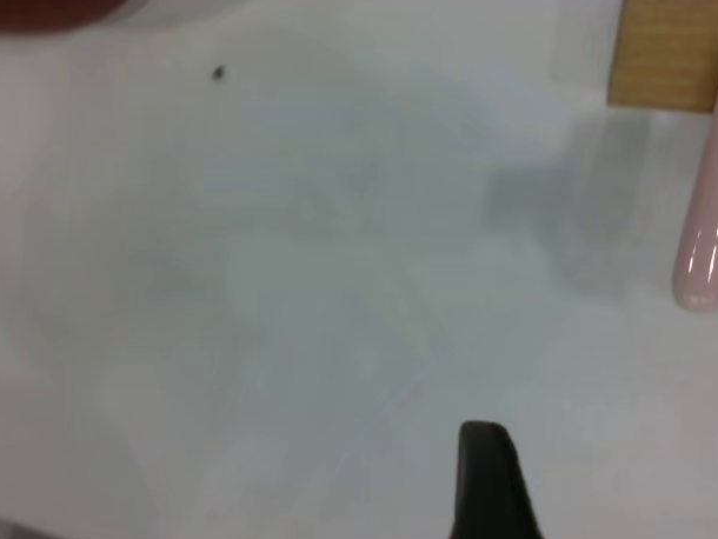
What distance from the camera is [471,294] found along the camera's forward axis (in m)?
0.298

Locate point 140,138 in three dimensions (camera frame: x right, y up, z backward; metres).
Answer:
(-0.099, 0.059, -0.324)

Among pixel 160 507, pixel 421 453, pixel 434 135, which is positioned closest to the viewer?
pixel 434 135

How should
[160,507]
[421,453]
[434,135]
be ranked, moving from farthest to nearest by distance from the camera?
[160,507]
[421,453]
[434,135]

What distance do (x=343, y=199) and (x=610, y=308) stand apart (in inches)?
4.56

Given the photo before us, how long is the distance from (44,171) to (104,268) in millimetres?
54

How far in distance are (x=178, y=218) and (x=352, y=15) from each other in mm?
122

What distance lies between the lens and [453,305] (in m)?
0.302

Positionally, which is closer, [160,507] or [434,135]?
[434,135]

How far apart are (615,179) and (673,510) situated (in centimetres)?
14.2

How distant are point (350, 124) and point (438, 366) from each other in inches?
4.37

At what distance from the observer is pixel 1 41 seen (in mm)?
331

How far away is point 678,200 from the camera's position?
0.263 meters

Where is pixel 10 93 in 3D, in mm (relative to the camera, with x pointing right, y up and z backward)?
(-164, 83, -339)

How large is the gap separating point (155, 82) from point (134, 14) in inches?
1.13

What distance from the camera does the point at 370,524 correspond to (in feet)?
1.159

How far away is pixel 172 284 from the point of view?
344 mm

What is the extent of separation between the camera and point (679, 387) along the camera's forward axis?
0.284 metres

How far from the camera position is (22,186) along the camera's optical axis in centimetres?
35.4

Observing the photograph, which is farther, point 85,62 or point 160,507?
point 160,507

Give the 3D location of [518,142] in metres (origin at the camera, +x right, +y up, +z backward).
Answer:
(0.060, 0.048, -0.274)

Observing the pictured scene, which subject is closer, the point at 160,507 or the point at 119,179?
the point at 119,179

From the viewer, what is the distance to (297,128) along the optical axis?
0.300m
